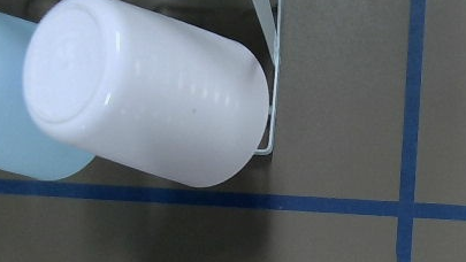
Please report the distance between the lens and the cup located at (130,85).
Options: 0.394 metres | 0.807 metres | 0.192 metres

0.192 metres

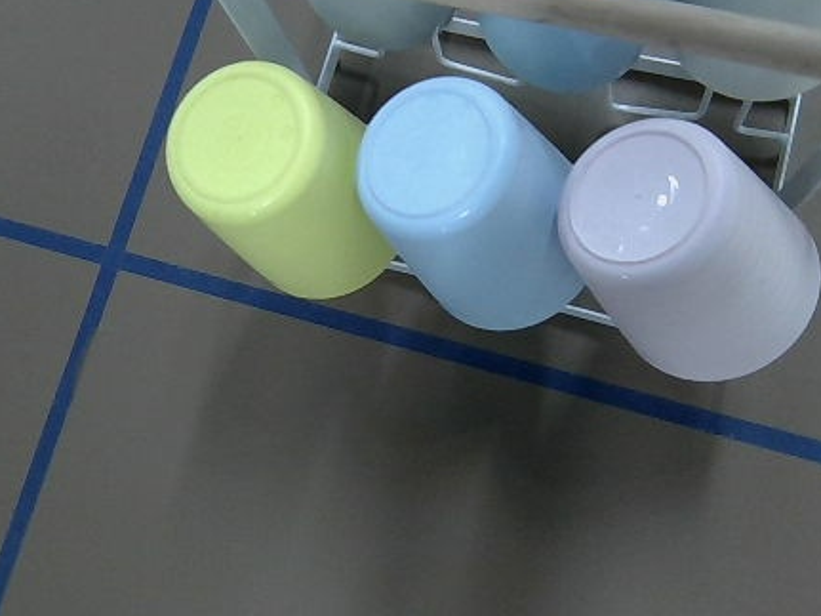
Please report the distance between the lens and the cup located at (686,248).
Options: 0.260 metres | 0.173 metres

0.260 metres

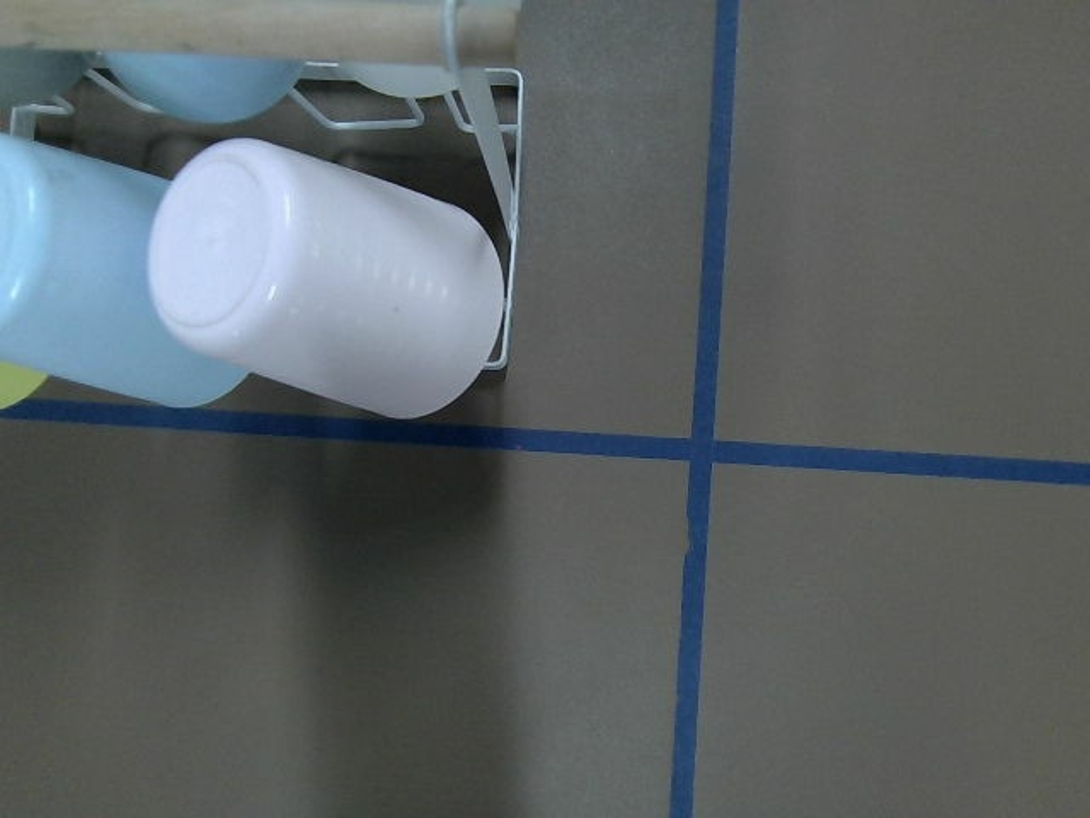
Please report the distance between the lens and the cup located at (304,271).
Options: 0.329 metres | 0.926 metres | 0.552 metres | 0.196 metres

0.196 metres

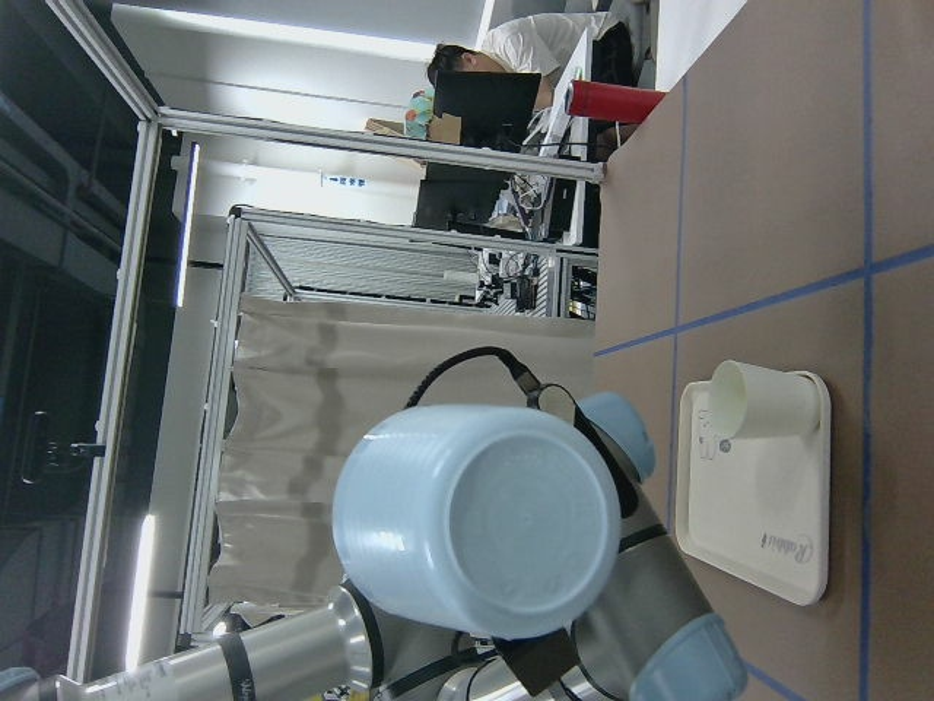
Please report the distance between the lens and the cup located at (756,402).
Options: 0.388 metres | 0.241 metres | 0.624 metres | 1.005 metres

0.624 metres

